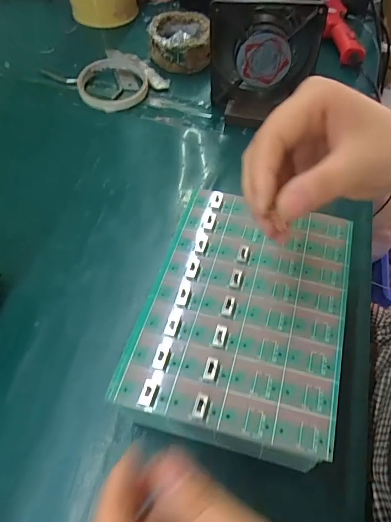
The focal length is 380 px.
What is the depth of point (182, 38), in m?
0.487
